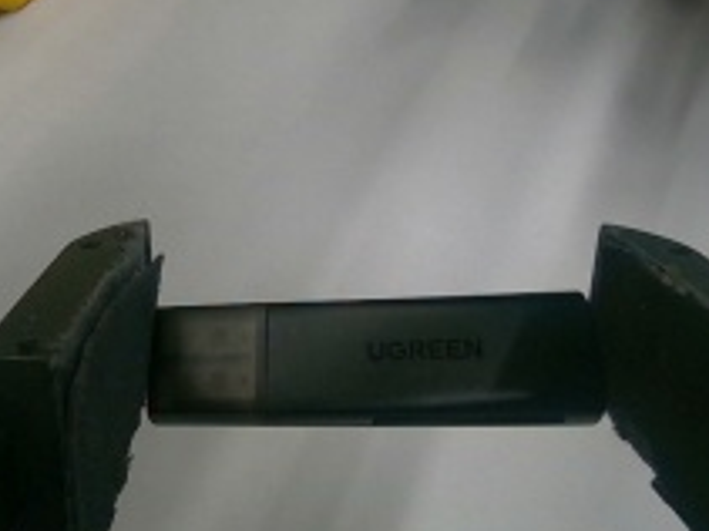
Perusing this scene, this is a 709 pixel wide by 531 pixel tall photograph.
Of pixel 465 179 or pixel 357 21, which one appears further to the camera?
pixel 357 21

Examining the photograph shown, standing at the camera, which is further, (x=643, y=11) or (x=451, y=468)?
(x=643, y=11)

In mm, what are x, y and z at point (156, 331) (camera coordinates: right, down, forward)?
(-25, 8, 89)

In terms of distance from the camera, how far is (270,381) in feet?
0.278

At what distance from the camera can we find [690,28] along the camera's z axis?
273 mm

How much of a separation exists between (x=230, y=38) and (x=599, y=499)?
0.555 feet

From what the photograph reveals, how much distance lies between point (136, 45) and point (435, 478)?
0.508 feet

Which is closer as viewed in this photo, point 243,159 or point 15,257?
point 15,257

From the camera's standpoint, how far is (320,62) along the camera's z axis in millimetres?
232

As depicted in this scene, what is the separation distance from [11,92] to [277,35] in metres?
0.084

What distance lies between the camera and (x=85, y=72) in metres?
0.213

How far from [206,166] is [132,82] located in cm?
3.8

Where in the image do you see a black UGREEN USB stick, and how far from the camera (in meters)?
(378, 361), 0.086 meters

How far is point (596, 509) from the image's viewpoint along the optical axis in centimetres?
17.6

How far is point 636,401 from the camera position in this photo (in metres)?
0.084

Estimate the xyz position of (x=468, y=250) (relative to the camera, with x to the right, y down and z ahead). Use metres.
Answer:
(0.031, -0.004, 0.206)

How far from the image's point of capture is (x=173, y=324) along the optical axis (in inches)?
3.47

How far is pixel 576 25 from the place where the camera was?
263 millimetres
